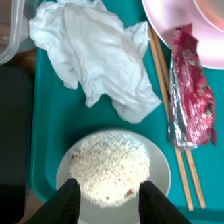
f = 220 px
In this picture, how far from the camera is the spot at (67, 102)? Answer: around 25.1 centimetres
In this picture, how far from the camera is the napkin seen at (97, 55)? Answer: around 18.2 centimetres
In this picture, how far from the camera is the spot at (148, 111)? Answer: around 24.3 centimetres
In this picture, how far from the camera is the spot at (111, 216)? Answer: around 25.4 centimetres
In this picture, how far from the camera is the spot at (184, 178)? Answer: around 28.0 centimetres
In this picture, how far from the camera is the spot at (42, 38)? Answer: around 18.6 centimetres
